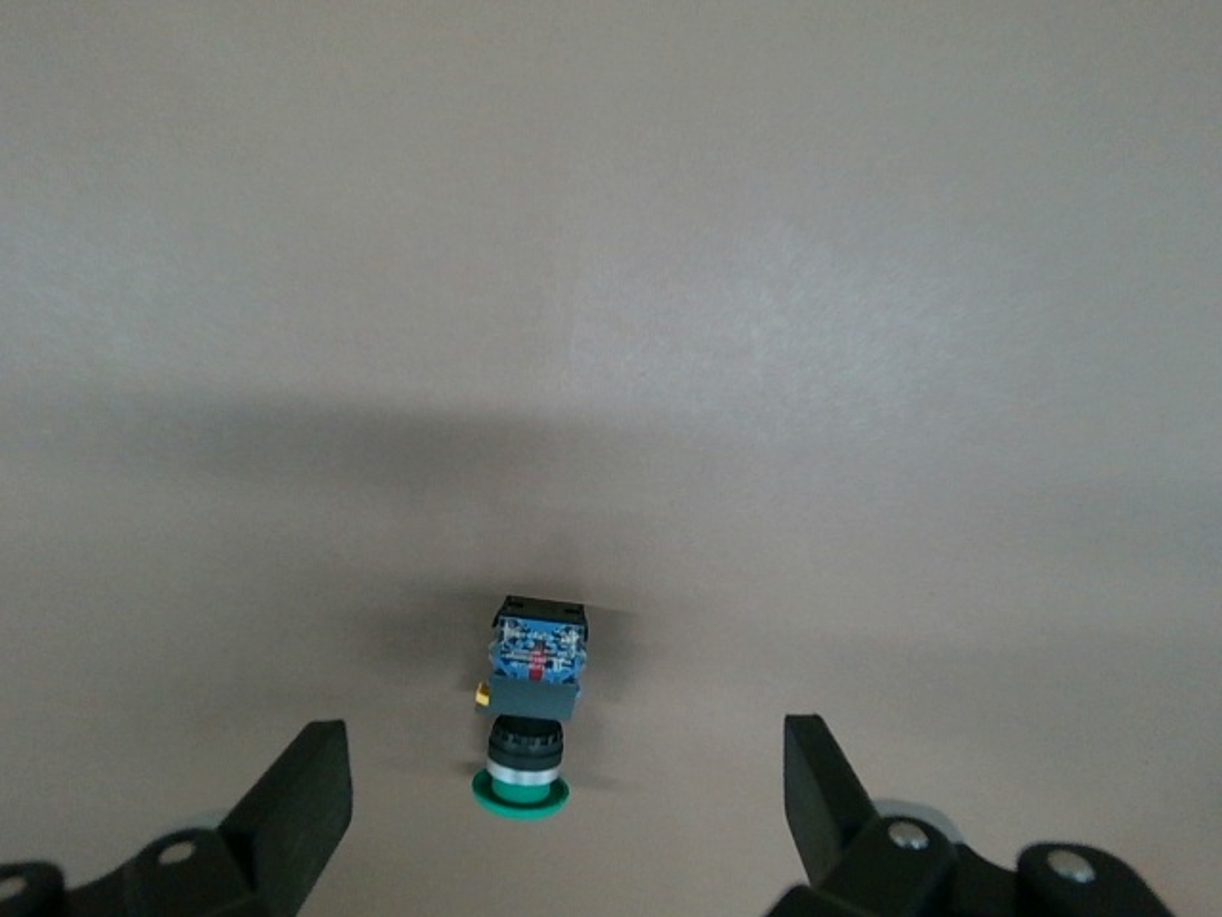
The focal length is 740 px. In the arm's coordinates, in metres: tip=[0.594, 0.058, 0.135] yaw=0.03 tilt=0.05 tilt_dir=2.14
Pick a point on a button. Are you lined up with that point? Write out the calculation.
Button: at (535, 711)
Spot straight below the gripper: (593, 583)
Error right in the picture ≈ -0.020 m
Error up in the picture ≈ -0.040 m
Picture right, in the arm's axes = (cos(yaw), sin(yaw)) = (cos(0.03), sin(0.03)) = (1.000, 0.030)
Picture up, in the arm's axes = (-sin(yaw), cos(yaw)) = (-0.030, 1.000)
Move = error right × picture right + error up × picture up = -0.020 × (1.000, 0.030) + (-0.040) × (-0.030, 1.000) = (-0.019, -0.041) m
Target = tip + move = (0.594, 0.058) + (-0.019, -0.041) = (0.575, 0.017) m
Length of the move = √((-0.019)² + (-0.041)²) = 0.045 m
Lined up (within 0.02 m)? 0.045 ≥ 0.02, so no
